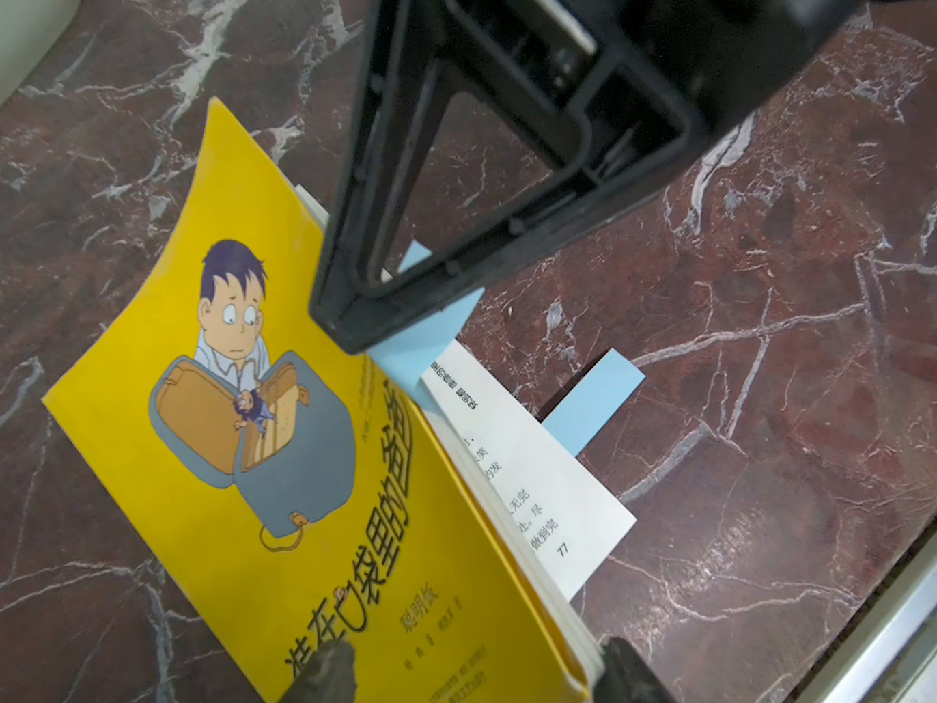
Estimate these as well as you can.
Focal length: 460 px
Prompt: To bring the light blue sticky note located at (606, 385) and the gripper together by moving only the gripper, which way should it go in the camera view: right or left?
Response: right

Prompt: Sliding the camera sideways to centre the yellow cover located at (292, 493), which way should it move, left or right?
Response: left

